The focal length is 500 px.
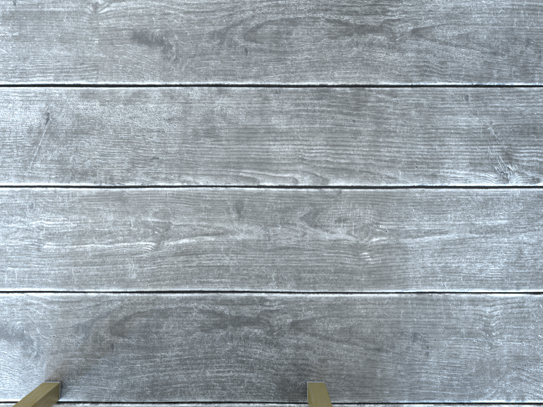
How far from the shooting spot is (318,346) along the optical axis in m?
0.84

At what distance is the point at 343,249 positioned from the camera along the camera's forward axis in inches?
33.0

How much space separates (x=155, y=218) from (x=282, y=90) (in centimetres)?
30

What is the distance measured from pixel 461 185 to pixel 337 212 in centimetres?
21

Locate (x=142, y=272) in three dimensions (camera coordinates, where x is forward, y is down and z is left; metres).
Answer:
(0.84, 0.11, 0.21)

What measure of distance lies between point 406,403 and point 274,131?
1.61 ft

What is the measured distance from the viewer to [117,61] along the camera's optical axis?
84cm

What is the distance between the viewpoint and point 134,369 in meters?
0.84

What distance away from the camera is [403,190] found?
0.84 m

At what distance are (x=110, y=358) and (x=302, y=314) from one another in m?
0.32

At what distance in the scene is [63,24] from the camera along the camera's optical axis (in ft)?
2.75

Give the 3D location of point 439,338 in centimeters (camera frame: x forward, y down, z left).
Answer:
(84, 22, -27)

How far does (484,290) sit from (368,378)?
238 millimetres

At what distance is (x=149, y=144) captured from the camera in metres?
0.84

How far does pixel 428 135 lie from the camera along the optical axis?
33.2 inches

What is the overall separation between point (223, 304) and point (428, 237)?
1.17 ft

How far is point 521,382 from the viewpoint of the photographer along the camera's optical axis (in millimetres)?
841

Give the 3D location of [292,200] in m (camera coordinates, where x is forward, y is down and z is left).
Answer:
(0.84, -0.01, -0.04)
